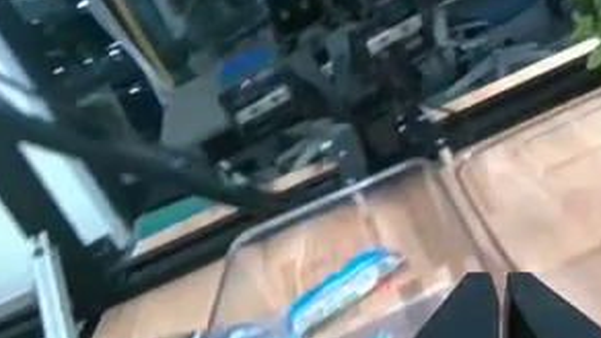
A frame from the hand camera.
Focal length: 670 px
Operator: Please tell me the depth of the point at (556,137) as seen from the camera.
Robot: 659 mm.
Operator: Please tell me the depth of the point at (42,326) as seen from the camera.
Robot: 791 mm.
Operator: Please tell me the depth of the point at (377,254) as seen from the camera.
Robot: 563 mm.
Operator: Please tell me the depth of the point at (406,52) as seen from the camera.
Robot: 577 mm.
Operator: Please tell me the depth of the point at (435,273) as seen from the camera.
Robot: 531 mm.
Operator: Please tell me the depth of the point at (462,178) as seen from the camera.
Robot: 679 mm.
